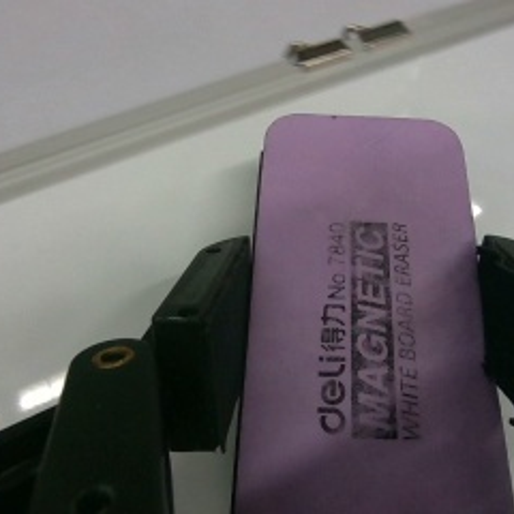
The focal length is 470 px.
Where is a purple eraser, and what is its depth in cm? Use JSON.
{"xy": [373, 435], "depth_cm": 7.7}
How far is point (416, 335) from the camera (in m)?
0.09
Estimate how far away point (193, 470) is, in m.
0.10
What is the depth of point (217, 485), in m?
0.11
